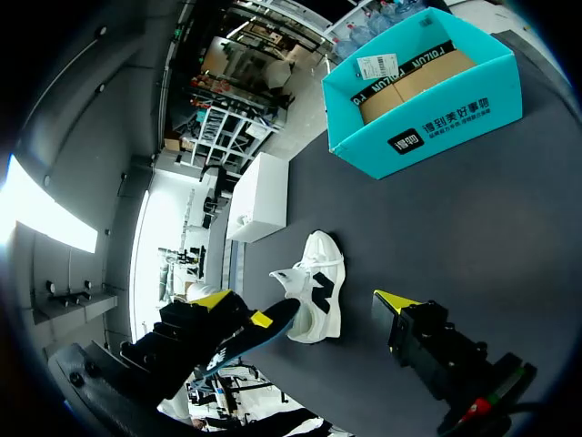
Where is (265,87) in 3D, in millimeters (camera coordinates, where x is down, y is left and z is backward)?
(-3277, 934, -3683)

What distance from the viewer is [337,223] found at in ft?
1.670

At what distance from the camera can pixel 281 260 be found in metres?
0.718

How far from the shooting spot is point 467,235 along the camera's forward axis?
0.236 metres

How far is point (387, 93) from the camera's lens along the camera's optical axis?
408 millimetres

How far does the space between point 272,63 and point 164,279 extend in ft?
16.164

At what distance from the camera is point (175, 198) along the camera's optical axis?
3.771m

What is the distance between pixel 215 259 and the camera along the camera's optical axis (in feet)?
6.289

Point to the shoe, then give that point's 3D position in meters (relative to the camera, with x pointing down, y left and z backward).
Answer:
[318,283], at (0.138, -0.032, -0.430)

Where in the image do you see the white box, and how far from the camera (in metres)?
(259,195), 0.685 metres

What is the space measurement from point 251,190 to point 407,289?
640mm

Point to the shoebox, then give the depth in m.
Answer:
(427,101), 0.193 m

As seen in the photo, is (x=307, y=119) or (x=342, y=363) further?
(x=307, y=119)

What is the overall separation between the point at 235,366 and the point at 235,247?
5.553 ft

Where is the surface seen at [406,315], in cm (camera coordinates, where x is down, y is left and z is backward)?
(3.9, -4.4, -6.7)

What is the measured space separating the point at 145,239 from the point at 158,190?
122.9 cm

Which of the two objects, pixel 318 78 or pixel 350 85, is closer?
pixel 350 85

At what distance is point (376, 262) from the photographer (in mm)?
387

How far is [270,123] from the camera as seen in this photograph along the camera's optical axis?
313.7 cm

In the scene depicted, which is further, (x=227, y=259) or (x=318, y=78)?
(x=318, y=78)
